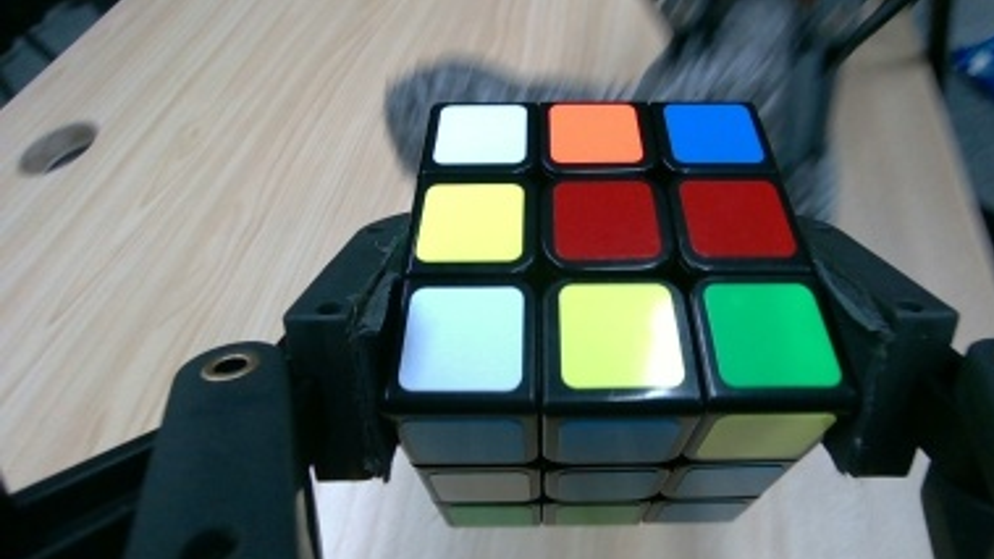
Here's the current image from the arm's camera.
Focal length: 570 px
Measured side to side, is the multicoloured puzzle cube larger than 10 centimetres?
no
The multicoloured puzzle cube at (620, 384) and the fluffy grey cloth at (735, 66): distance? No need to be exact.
9 centimetres
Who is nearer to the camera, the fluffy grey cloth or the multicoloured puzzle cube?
the multicoloured puzzle cube
